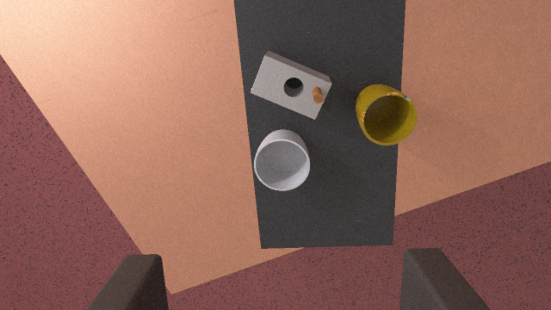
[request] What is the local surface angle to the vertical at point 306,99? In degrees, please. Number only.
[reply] 90
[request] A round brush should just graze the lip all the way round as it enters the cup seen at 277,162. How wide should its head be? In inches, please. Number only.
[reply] 3
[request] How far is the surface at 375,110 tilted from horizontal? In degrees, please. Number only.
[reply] 0
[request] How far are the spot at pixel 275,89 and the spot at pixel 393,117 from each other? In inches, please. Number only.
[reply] 6
